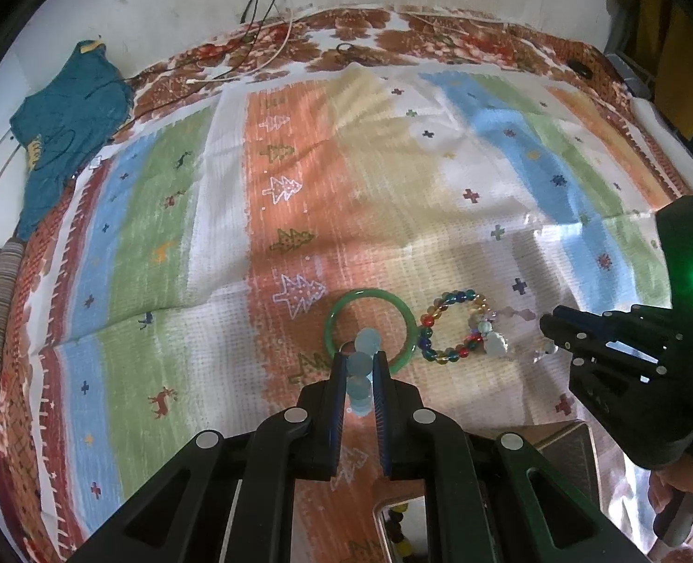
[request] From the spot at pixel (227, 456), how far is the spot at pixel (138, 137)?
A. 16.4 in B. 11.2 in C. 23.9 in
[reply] C
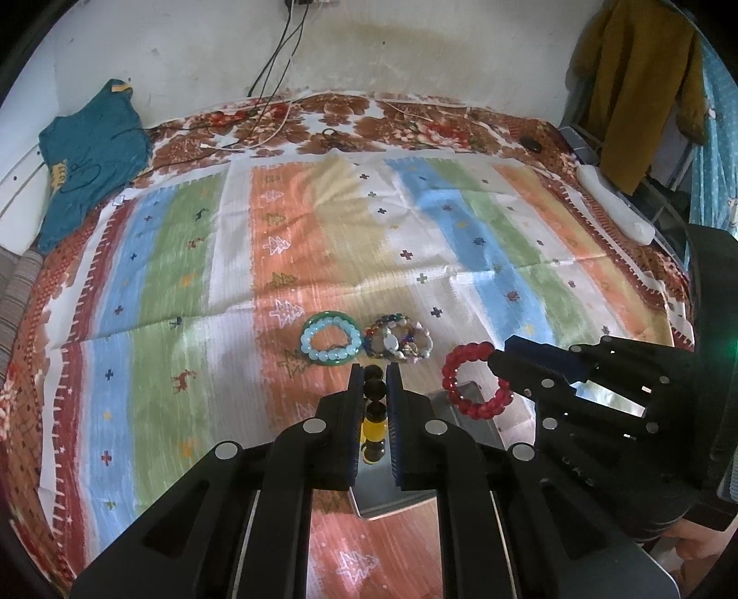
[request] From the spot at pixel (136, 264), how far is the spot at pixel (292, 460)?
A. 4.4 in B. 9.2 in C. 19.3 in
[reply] C
